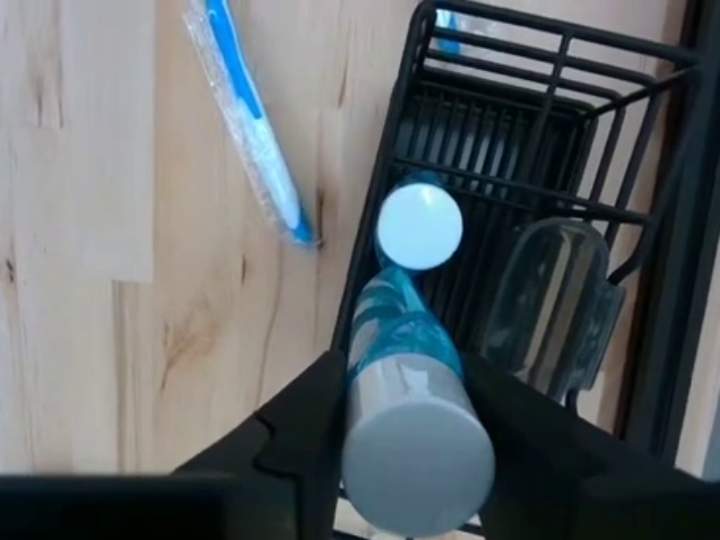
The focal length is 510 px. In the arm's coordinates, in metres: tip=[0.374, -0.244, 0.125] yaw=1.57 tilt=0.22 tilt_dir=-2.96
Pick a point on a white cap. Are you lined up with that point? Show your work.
White cap: pixel (416, 449)
Where the gripper would land: (401, 371)
Gap right in the image ≈ 0.001 m
Gap up in the image ≈ 0.000 m
Image right, in the arm's axes = (cos(yaw), sin(yaw)) = (cos(1.57), sin(1.57)) = (0.001, 1.000)
Image up, in the arm's axes = (-sin(yaw), cos(yaw)) = (-1.000, 0.001)
Move = gap right * image right + gap up * image up = 0.001 * (0.001, 1.000) + 0.000 * (-1.000, 0.001) = (0.000, 0.001) m
New position = tip + move = (0.374, -0.244) + (0.000, 0.001) = (0.374, -0.243) m
Distance to move = sqrt(0.000^2 + 0.001^2) = 0.001 m
Lined up (within 0.02 m)? 0.001 < 0.02, so yes
